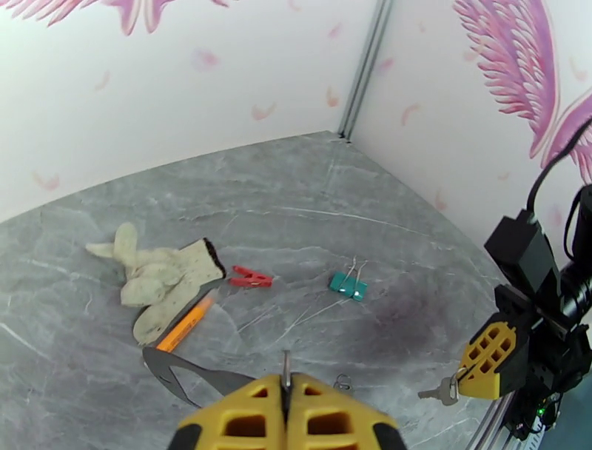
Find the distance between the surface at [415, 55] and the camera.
65.7 cm
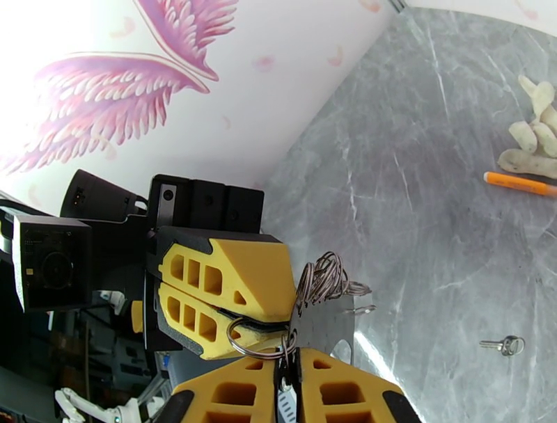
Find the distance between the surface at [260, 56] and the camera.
61.2 cm
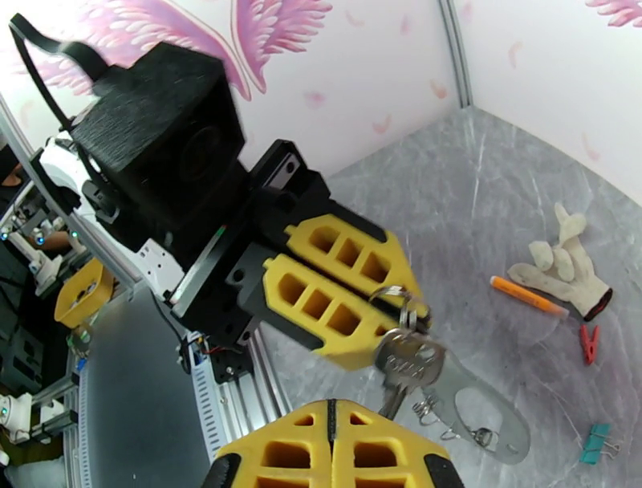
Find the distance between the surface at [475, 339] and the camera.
40.8 cm
